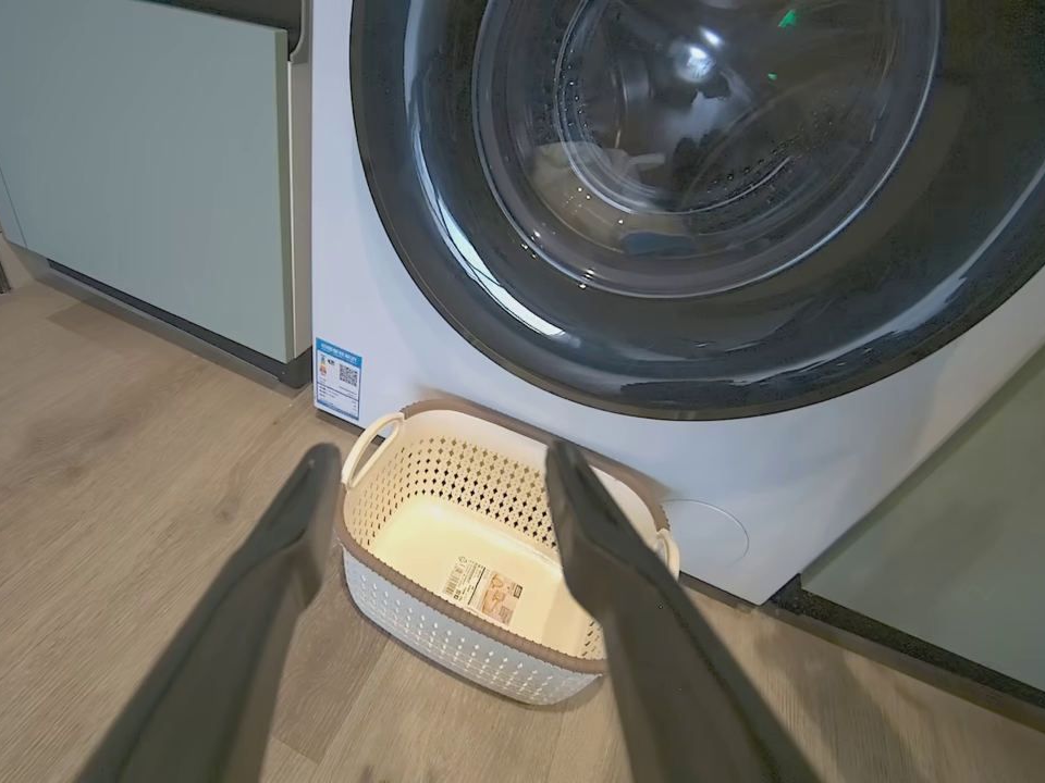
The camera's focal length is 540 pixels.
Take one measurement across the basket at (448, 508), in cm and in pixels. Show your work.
Actual span: about 27.7 cm
Opposite edges: (421, 404), (495, 690)
Apparent span = sqrt((495 - 421)^2 + (690 - 404)^2) = 295 px
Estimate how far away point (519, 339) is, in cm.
47.4
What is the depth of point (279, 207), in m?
0.546
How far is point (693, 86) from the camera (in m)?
0.356
